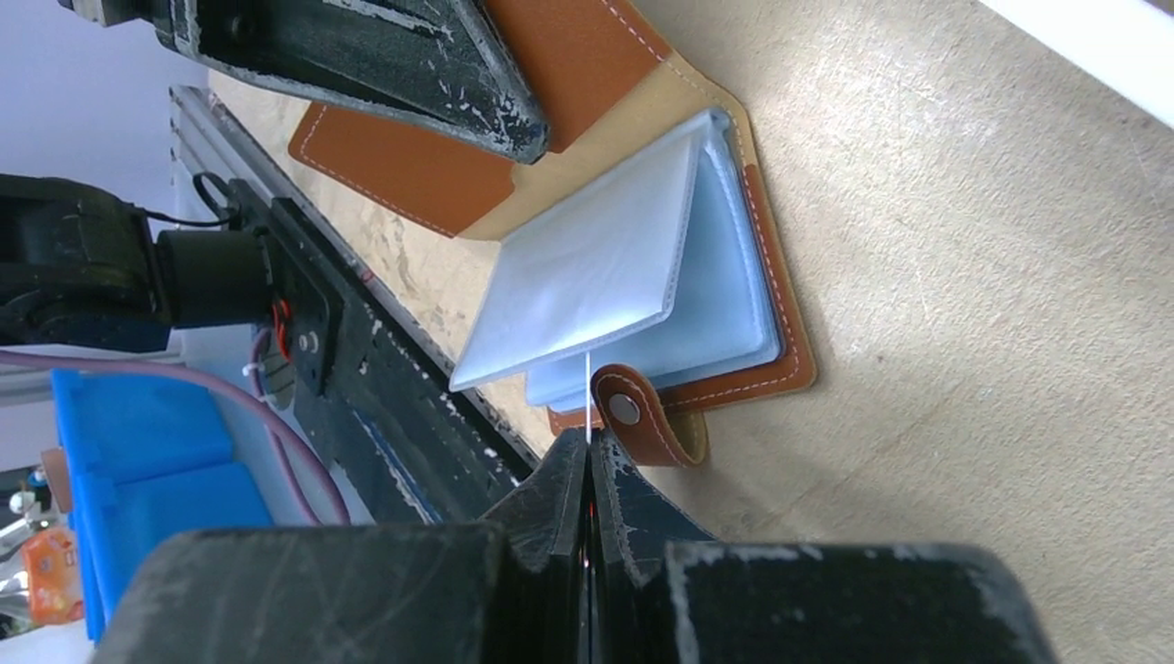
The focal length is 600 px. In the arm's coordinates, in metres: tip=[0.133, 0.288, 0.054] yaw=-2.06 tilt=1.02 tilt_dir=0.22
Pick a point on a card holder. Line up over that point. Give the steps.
Card holder: pixel (625, 282)
Going straight down, the gripper lands at: (689, 420)
Gap right in the picture ~ 0.009 m (measured parallel to the ground, though from here the point appears left of the landing spot)
Gap up in the picture ~ 0.040 m
Picture right, in the arm's axes = (cos(yaw), sin(yaw)) = (cos(-2.06), sin(-2.06)) = (-0.470, -0.883)
Picture up, in the arm's axes = (-sin(yaw), cos(yaw)) = (0.883, -0.470)
Move = gap right * picture right + gap up * picture up = 0.009 * (-0.470, -0.883) + 0.040 * (0.883, -0.470) = (0.031, -0.027) m
New position = tip + move = (0.133, 0.288) + (0.031, -0.027) = (0.164, 0.261) m
Length of the move = sqrt(0.031**2 + (-0.027)**2) = 0.041 m
Lined up to begin with (within 0.02 m)? 0.041 >= 0.02, so no
